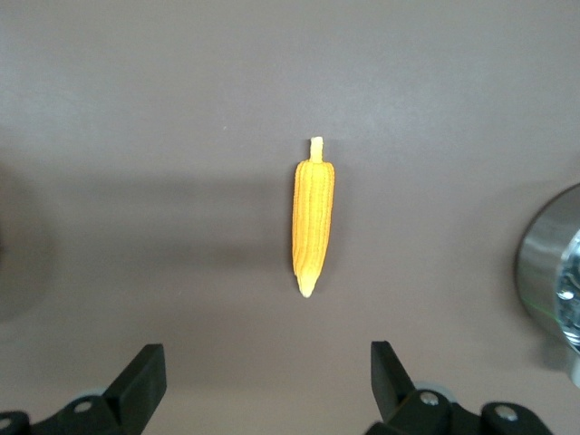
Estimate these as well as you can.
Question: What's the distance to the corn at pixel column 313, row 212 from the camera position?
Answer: 0.417 metres

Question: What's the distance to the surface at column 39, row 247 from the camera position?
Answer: 0.488 metres

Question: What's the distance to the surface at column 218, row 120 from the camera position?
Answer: 0.444 metres

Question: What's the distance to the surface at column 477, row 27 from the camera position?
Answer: 0.411 metres

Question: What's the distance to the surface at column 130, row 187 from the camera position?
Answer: 0.466 metres

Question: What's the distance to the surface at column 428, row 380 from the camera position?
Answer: 0.508 metres

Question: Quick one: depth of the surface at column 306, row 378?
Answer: 0.514 metres

